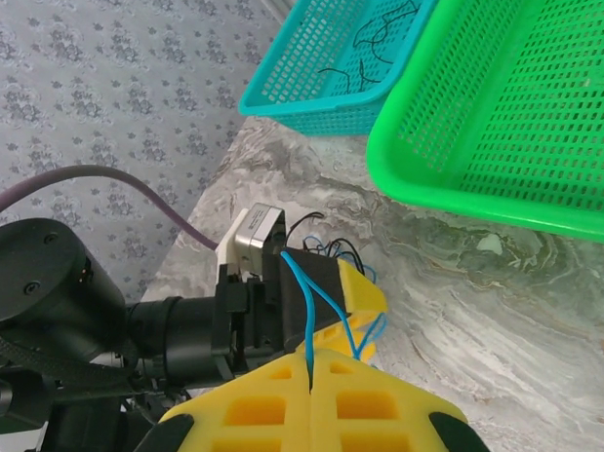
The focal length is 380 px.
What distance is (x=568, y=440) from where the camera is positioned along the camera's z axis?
0.239 m

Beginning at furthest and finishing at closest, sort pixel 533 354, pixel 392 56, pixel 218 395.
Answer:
pixel 392 56
pixel 533 354
pixel 218 395

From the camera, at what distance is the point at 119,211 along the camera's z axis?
68.4 cm

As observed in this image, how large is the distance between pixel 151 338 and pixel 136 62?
59.3 centimetres

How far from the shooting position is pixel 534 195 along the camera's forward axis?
32.1 centimetres

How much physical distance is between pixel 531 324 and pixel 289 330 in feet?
0.654

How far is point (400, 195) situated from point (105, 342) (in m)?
0.219

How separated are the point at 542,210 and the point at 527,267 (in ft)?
0.329

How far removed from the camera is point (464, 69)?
1.236ft

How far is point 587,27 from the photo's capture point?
14.14 inches

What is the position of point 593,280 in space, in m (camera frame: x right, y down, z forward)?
(0.210, 0.039, 0.269)

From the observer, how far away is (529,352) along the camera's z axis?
0.898ft

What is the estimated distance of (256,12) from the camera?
0.787 metres

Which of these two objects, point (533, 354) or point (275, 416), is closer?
point (275, 416)

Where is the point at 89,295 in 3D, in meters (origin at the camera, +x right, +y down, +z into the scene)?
(-0.099, 0.032, 0.177)

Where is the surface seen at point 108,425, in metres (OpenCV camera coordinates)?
(-0.198, 0.205, 0.388)

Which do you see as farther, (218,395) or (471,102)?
(471,102)

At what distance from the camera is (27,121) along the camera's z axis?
1.878ft

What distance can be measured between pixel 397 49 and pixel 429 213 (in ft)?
0.928

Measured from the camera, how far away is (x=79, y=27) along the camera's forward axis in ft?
1.949

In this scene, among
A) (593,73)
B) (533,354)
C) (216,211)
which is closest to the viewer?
(533,354)

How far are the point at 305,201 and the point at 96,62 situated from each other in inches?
16.72
